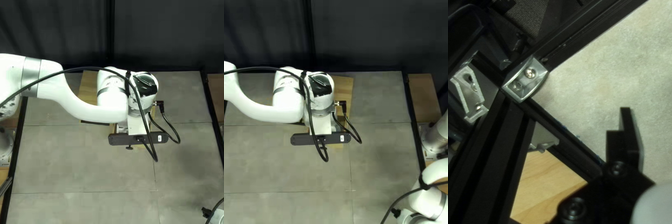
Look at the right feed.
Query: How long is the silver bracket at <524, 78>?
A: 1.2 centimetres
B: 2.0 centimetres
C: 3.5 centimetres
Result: C
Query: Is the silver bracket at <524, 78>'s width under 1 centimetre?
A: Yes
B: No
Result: B
